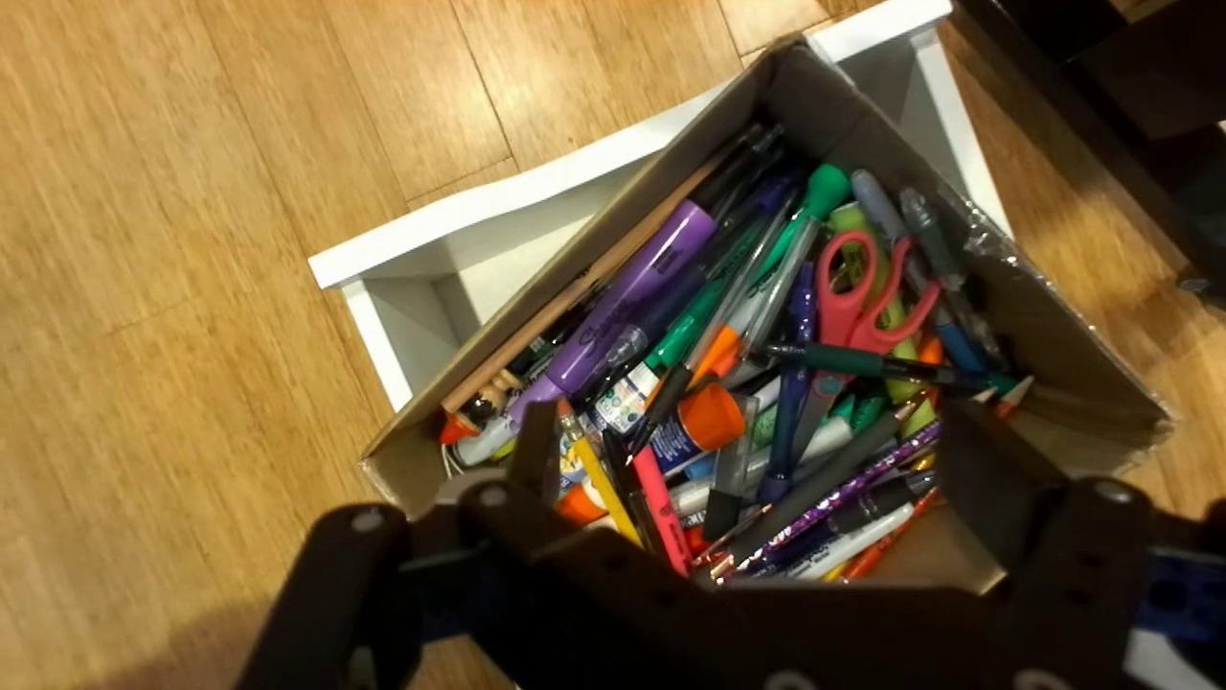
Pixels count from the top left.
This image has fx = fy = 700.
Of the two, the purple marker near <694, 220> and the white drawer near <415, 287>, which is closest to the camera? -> purple marker
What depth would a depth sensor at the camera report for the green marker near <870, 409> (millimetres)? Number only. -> 333
